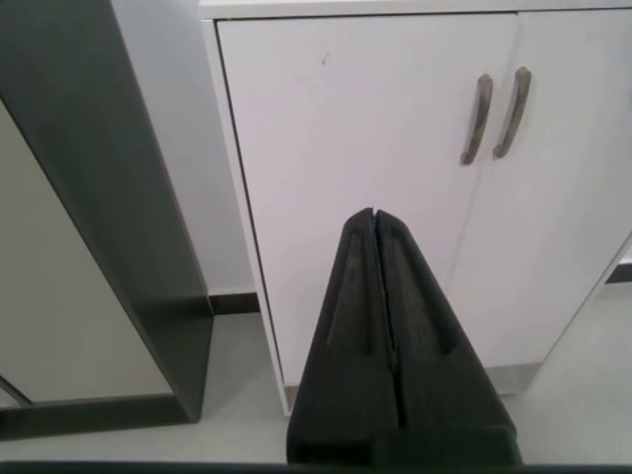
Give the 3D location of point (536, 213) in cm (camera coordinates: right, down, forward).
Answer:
(27.1, -2.8, 51.5)

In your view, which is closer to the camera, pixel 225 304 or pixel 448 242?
pixel 448 242

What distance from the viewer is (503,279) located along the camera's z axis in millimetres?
604

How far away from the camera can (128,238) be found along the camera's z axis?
0.606 metres

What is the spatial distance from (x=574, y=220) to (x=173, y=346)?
65.5 cm

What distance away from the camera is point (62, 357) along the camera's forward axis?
668 millimetres

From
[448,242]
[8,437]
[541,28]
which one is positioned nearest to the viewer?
[541,28]

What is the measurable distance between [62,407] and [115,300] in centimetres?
41.2

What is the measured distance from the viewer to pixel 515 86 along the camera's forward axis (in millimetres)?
395

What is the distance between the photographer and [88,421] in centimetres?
84.4

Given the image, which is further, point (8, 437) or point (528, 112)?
point (8, 437)

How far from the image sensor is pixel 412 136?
42.8 cm

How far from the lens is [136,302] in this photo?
2.017 ft

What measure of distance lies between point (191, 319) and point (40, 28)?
57.6 centimetres

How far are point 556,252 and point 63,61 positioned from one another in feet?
2.087

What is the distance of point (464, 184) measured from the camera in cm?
47.5

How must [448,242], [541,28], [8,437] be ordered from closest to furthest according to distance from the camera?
[541,28], [448,242], [8,437]

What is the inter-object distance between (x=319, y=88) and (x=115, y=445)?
807 millimetres

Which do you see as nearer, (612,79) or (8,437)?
(612,79)

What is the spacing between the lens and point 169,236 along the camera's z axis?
0.774 meters

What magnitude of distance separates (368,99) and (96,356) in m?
0.564

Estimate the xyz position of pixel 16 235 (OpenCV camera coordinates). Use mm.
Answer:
(-332, -2, 492)

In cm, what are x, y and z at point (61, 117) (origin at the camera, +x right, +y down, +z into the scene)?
(-26.2, -12.3, 45.7)
